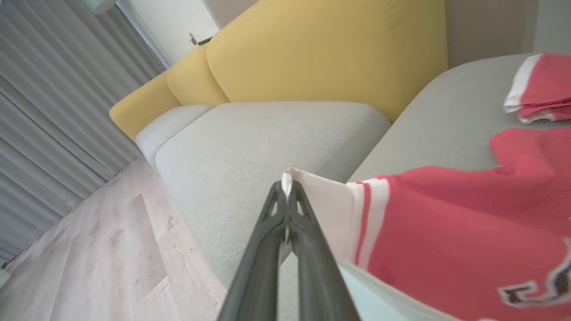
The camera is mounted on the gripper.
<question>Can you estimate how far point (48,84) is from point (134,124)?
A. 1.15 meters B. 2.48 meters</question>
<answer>A.</answer>
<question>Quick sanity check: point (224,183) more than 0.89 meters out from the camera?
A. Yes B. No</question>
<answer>B.</answer>
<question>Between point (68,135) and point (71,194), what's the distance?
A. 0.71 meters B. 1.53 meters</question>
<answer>A.</answer>
